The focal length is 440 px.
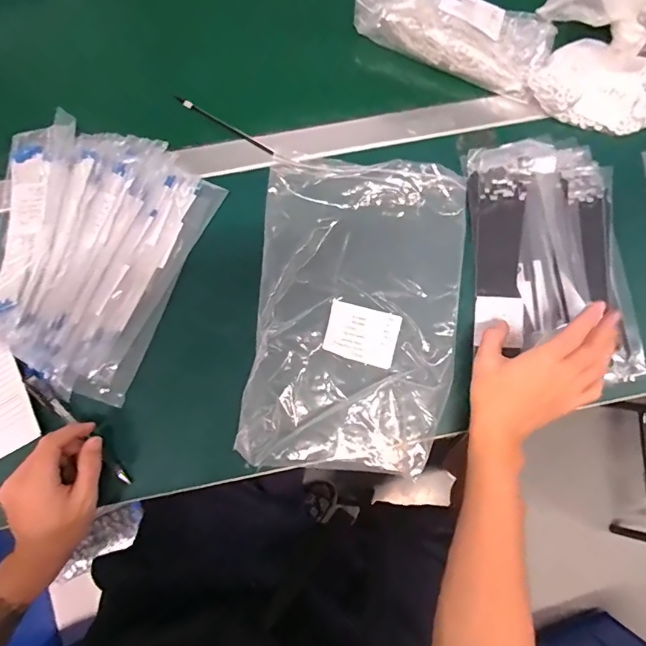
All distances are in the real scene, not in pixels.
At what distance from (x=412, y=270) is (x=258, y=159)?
233 mm

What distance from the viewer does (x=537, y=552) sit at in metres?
1.084

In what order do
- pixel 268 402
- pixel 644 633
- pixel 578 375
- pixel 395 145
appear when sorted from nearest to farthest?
pixel 578 375 → pixel 268 402 → pixel 395 145 → pixel 644 633

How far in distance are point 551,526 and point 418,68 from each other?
1110mm

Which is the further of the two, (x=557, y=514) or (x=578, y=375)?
(x=557, y=514)

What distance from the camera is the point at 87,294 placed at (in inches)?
19.54

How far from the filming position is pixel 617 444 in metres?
1.080

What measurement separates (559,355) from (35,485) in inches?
19.93

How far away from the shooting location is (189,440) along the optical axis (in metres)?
0.493

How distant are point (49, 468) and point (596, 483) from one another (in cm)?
119.5

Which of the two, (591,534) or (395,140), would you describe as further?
(591,534)

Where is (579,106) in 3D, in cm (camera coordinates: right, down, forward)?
(30.7, -25.8, 49.4)

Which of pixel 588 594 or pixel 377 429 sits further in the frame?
pixel 588 594

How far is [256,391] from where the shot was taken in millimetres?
458

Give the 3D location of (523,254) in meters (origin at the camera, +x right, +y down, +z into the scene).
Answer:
(0.227, -0.077, 0.473)

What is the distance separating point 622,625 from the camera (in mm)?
1001

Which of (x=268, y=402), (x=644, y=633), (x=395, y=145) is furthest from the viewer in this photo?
(x=644, y=633)

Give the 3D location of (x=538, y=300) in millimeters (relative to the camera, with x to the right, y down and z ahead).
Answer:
(236, -24, 459)

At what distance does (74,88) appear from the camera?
1.192 m

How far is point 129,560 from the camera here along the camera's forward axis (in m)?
0.530

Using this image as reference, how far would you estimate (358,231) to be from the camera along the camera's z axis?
1.646 feet

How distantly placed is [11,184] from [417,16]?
1.694ft

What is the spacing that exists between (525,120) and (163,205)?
17.71 inches
